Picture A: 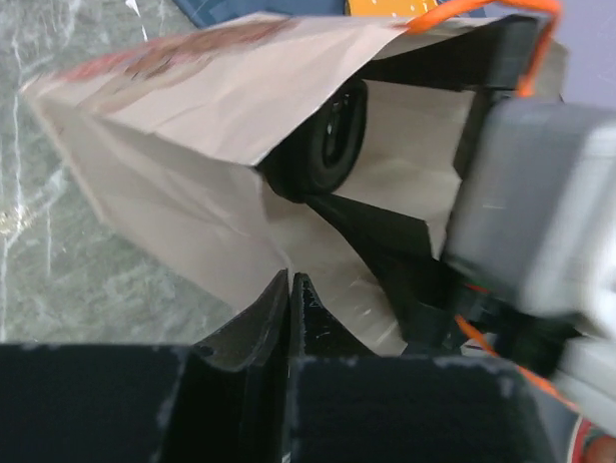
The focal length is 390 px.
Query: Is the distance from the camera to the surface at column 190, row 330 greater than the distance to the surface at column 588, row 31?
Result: No.
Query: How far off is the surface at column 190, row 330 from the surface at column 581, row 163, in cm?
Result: 37 cm.
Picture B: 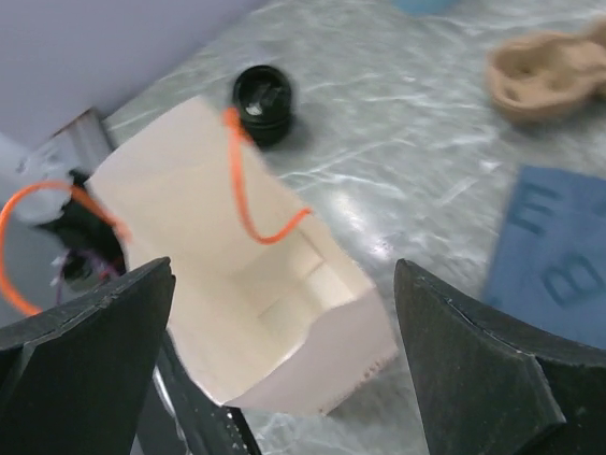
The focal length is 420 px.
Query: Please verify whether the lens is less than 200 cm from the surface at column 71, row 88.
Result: Yes.
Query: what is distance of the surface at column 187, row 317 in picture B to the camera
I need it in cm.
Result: 29 cm.
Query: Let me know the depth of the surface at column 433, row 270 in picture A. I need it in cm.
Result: 18 cm.
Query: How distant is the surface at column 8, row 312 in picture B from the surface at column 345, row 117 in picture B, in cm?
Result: 60 cm.
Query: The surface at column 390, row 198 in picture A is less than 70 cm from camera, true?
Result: Yes.
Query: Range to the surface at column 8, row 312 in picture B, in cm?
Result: 65 cm.
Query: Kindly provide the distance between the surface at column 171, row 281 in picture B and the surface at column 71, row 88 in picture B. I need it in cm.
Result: 73 cm.
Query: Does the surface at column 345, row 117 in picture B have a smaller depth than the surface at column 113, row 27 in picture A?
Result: No.
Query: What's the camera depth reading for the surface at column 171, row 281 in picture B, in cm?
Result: 15 cm.
